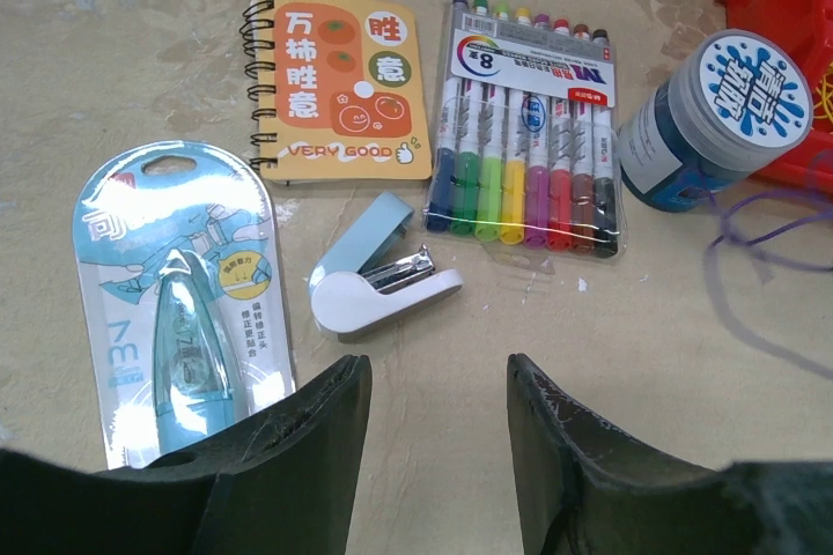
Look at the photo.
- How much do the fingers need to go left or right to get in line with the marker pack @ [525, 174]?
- 3.9 centimeters to the right or so.
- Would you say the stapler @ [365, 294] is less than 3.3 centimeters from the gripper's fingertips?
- nope
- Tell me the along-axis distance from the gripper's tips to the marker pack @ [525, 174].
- Looks like 12.8 centimeters.
